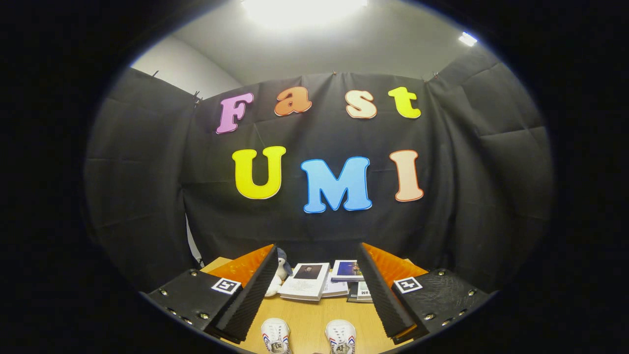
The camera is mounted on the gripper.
Q1. Is the point at (216,109) in excess of 600 mm from the lens? Answer yes or no.
A1. yes

Q2. Is the point at (236,269) in excess of 48 mm from the lens? Answer yes or no.
A2. yes

Q3. Is the point at (273,241) in excess of 2000 mm from the lens? Answer yes or no.
A3. no

Q4. Is the point at (351,159) in excess of 2000 mm from the lens? Answer yes or no.
A4. no

Q5. Is the point at (372,98) in excess of 500 mm from the lens? Answer yes or no.
A5. yes

Q6. Is the point at (326,186) in excess of 330 mm from the lens? Answer yes or no.
A6. yes

